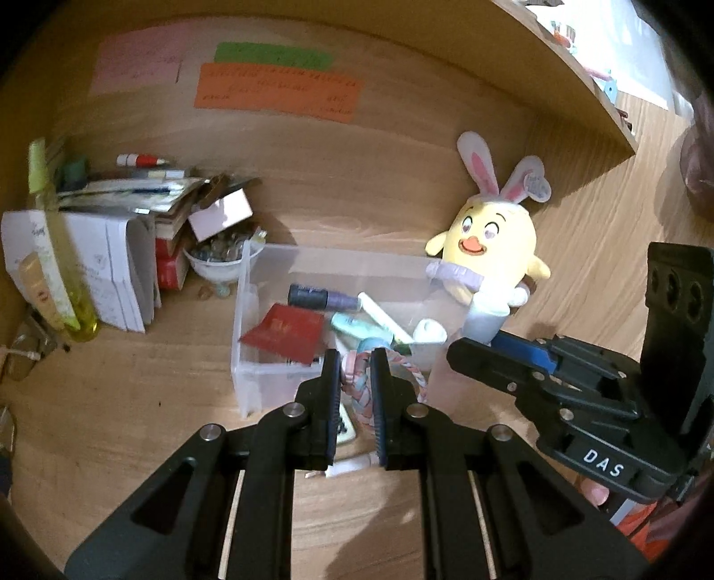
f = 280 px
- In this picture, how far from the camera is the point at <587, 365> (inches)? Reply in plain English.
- In camera coordinates, the point at <587, 365> has a depth of 4.6 inches.
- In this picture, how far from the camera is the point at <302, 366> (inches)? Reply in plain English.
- In camera coordinates, the point at <302, 366> has a depth of 7.0 inches.
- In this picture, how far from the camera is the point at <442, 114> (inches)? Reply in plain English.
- In camera coordinates, the point at <442, 114> has a depth of 13.2 inches.
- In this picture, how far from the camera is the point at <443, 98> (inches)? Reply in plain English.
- In camera coordinates, the point at <443, 98> has a depth of 12.5 inches.
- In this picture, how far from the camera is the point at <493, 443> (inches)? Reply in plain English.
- In camera coordinates, the point at <493, 443> has a depth of 2.4 inches.
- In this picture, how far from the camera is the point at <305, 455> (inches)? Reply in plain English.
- In camera coordinates, the point at <305, 455> has a depth of 2.6 inches.
